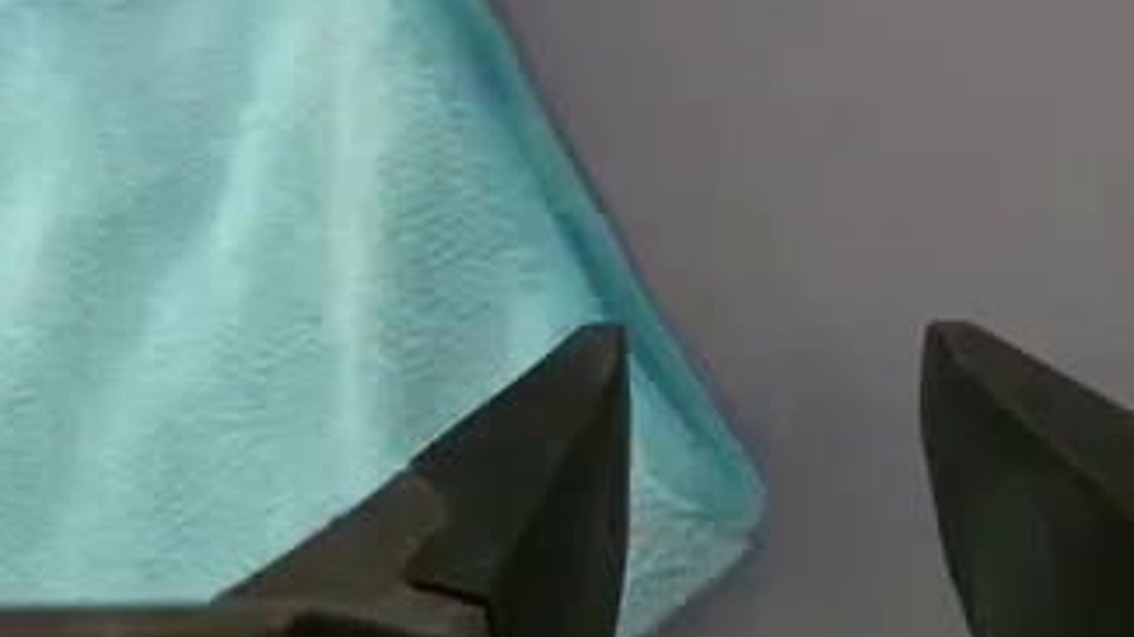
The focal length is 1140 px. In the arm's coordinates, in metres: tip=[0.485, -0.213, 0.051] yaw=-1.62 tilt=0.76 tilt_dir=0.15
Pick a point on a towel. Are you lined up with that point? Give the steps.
Towel: pixel (22, 334)
Going straight down, the gripper lands at: (808, 452)
Gap right in the picture ≈ -0.118 m
Gap up in the picture ≈ 0.020 m
Picture right, in the arm's axes = (cos(yaw), sin(yaw)) = (cos(-1.62), sin(-1.62)) = (-0.049, -0.999)
Picture up, in the arm's axes = (-sin(yaw), cos(yaw)) = (0.999, -0.049)
Move = gap right · picture right + gap up · picture up = -0.118 · (-0.049, -0.999) + 0.020 · (0.999, -0.049) = (0.026, 0.117) m
Goal = tip + move = (0.485, -0.213) + (0.026, 0.117) = (0.511, -0.096) m
Length of the move = √(0.026² + 0.117²) = 0.120 m
Lined up (within 0.02 m)? 0.120 ≥ 0.02, so no
